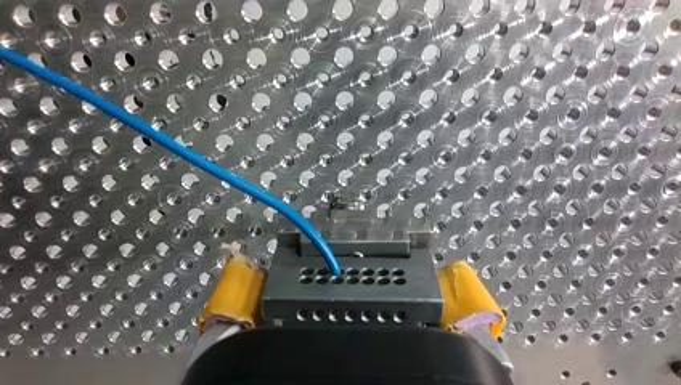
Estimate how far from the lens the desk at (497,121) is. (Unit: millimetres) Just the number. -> 237
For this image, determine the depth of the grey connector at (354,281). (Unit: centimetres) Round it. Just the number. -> 12
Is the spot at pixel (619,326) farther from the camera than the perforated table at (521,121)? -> Yep
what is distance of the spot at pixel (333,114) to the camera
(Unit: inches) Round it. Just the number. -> 9
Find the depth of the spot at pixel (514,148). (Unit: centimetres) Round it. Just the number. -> 24
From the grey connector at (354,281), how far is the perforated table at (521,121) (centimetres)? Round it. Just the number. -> 16
